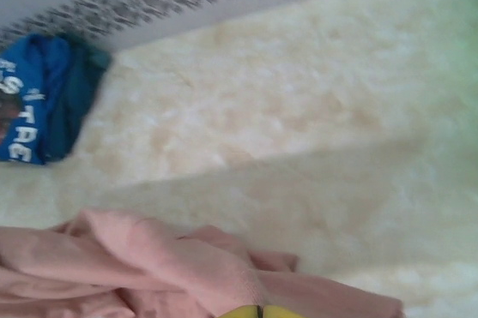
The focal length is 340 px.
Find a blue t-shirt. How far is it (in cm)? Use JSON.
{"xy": [25, 77], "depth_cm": 53.1}
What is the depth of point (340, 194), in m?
0.351
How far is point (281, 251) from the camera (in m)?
0.351
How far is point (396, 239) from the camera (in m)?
0.313
